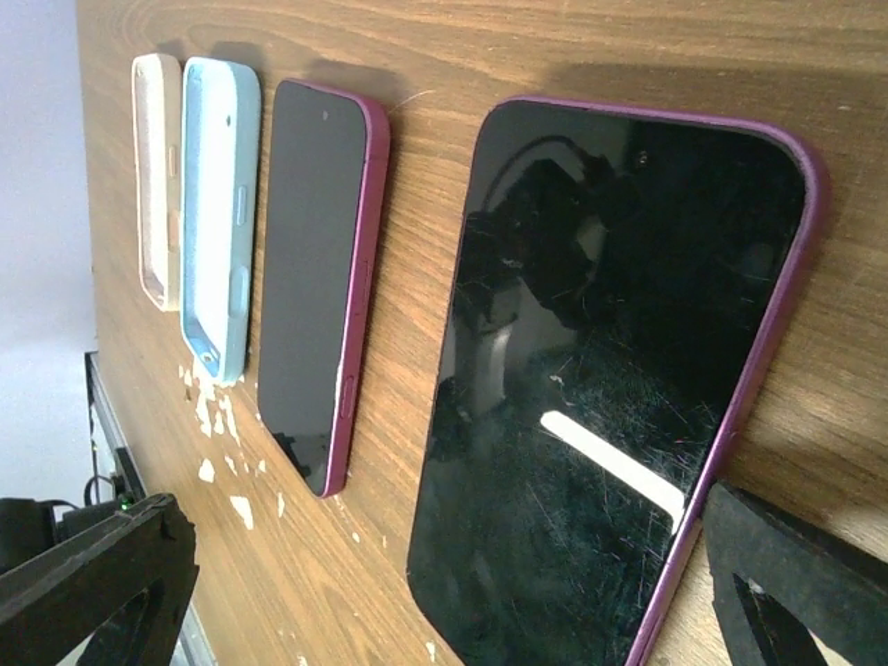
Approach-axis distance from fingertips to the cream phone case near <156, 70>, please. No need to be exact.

28 centimeters

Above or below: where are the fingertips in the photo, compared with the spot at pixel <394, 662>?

above

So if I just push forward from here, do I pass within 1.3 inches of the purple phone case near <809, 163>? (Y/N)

N

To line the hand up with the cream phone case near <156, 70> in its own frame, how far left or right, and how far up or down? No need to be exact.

17 centimeters left, 7 centimeters up

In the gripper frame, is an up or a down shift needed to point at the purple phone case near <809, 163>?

up

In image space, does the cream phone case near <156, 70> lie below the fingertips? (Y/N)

N

